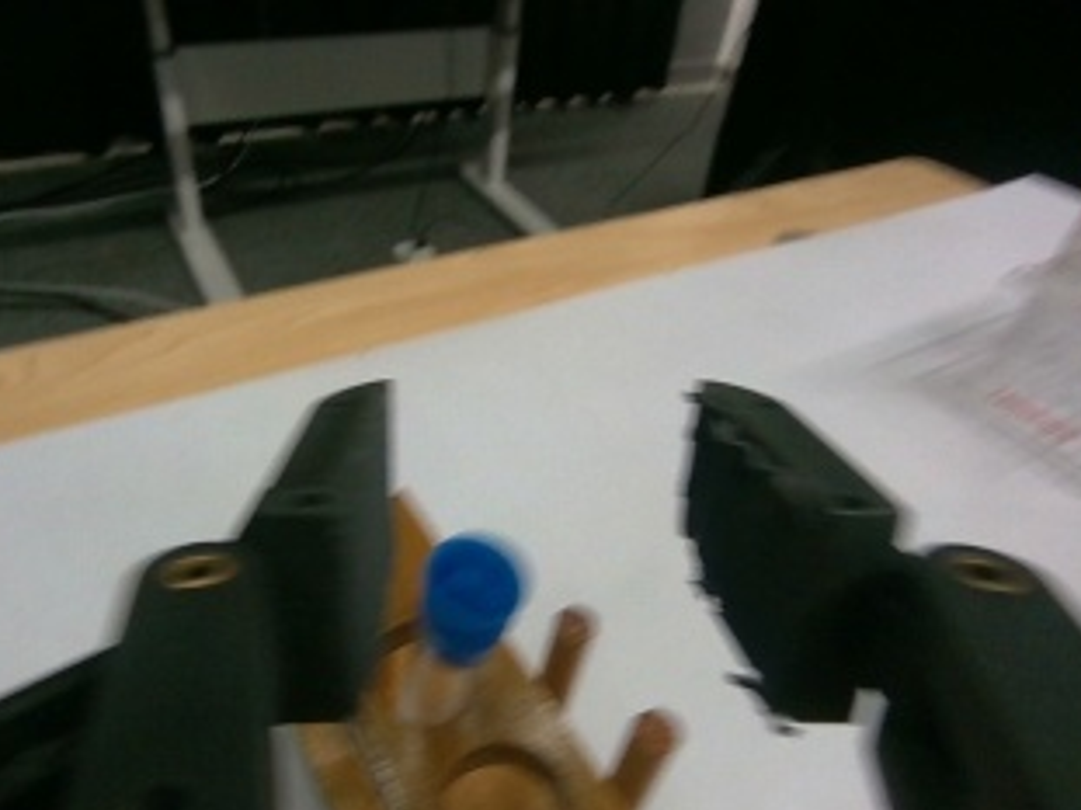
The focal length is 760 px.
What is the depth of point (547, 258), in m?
0.492
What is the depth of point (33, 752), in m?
0.061
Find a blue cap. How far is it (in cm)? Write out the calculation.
Position in the image: (474, 582)
Opposite edges: (470, 537), (470, 665)
Apparent size = 665 - 537 = 128 px
Actual size: about 2.2 cm
Depth = focal length * actual size / apparent size = 760 * 2.2 / 128 = 13.1 cm
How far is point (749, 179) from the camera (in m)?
1.567
